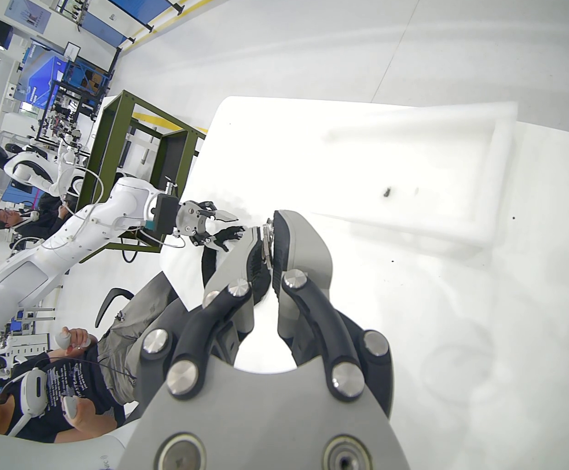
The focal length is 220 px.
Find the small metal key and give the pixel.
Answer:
[264,244]

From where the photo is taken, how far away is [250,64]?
1679 millimetres

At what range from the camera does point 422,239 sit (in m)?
0.301

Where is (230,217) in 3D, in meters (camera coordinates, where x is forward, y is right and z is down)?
(0.445, -0.116, -0.034)

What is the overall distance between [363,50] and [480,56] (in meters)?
0.555

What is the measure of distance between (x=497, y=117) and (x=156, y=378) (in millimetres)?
367

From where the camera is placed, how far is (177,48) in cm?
273.9

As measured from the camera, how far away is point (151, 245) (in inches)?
43.53

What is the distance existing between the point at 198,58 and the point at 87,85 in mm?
4855

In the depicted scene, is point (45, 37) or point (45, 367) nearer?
point (45, 367)

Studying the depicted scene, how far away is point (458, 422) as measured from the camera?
0.246 meters

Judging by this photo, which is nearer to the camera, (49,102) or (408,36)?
(408,36)

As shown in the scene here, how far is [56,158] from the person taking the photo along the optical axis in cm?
178.5

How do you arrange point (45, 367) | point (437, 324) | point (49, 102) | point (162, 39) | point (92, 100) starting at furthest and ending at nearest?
point (92, 100), point (49, 102), point (162, 39), point (45, 367), point (437, 324)

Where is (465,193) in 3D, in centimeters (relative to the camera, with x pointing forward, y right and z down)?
(26.7, 22.1, -5.0)

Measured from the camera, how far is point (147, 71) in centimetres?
341.7

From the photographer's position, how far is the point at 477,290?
25.9cm

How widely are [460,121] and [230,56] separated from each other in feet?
7.622
